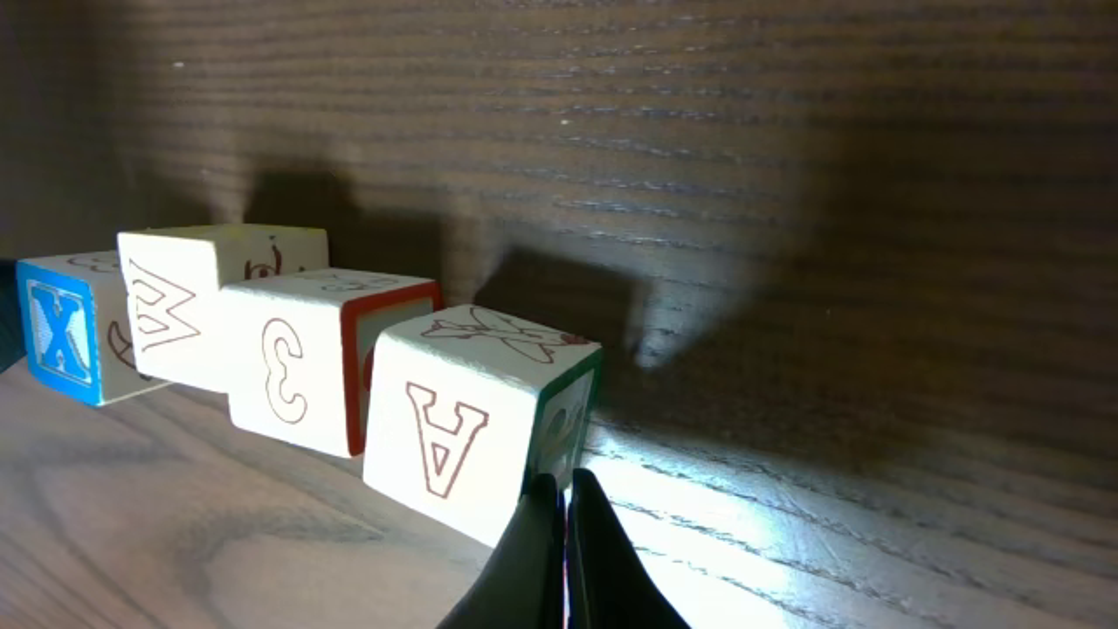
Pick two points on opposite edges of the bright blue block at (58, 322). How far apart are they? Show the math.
Physical span ≈ 3.0 cm
Endpoints: (54, 273), (65, 393)
Apparent span = sqrt((65 - 54)^2 + (393 - 273)^2) = 121 px
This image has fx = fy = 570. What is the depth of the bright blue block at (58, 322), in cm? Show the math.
Distance from the camera = focal length * physical span / apparent span = 570 * 3.0 / 121 = 14.1 cm
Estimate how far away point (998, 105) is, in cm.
7.8
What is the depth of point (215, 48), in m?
0.14
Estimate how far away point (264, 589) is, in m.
0.17
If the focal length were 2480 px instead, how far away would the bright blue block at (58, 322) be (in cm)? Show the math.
Distance from the camera = focal length * physical span / apparent span = 2480 * 3.0 / 121 = 61.5 cm
